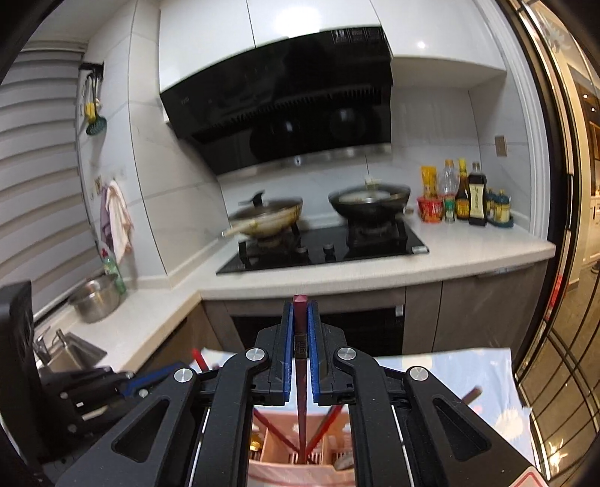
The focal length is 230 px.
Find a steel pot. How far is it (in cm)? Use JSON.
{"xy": [265, 218], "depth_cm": 82.9}
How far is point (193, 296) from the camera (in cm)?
71.6
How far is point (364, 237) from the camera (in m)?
0.844
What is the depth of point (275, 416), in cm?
20.8
